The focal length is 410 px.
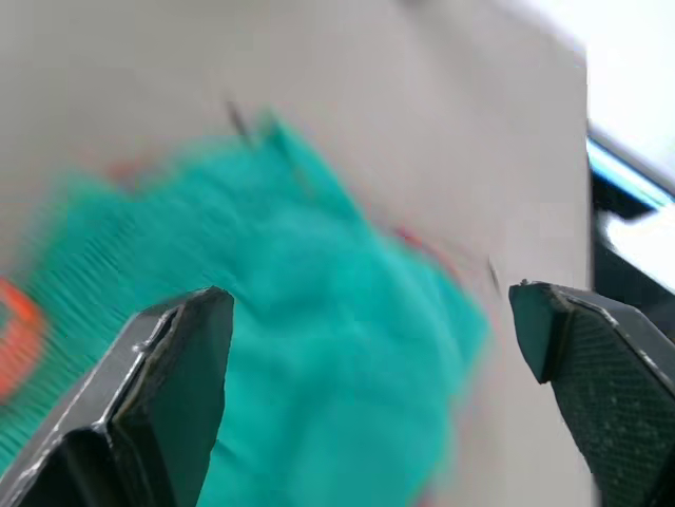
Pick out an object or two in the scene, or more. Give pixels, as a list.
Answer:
- shorts (273, 306)

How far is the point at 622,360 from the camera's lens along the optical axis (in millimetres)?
67

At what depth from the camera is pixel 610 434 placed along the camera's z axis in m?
0.070

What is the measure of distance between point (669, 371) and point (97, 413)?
8.3 centimetres

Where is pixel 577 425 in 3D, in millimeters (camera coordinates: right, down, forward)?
(47, 34, 80)

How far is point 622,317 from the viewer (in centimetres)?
7.1

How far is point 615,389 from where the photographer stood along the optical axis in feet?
0.225

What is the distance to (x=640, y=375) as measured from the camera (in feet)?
0.206

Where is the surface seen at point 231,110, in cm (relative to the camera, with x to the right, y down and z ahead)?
(-6.0, -7.9, 23.2)

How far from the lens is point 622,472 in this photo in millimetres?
67

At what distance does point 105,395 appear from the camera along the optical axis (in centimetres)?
5.9

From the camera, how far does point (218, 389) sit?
0.091m

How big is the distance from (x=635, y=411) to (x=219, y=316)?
0.080 metres
